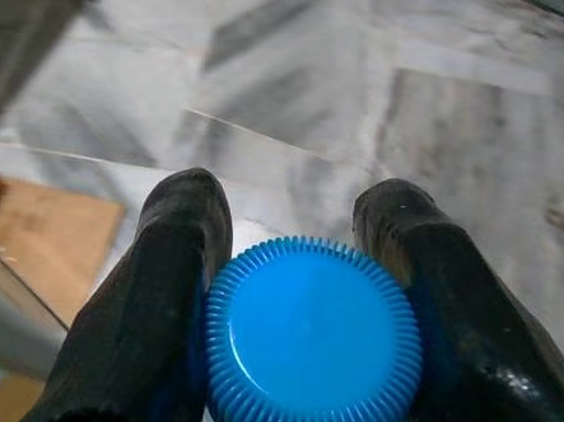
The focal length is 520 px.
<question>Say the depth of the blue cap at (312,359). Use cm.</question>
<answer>It's roughly 6.4 centimetres from the lens.</answer>
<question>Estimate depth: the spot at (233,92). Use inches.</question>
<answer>I'd say 38.9 inches.</answer>
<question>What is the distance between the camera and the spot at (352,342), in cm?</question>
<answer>It's roughly 6.6 centimetres from the lens.</answer>
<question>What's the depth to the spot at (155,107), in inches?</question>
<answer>Somewhere near 37.7 inches.</answer>
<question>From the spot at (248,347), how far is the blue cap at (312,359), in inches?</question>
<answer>They're about 0.3 inches apart.</answer>
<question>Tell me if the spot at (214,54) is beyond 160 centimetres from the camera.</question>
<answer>No.</answer>
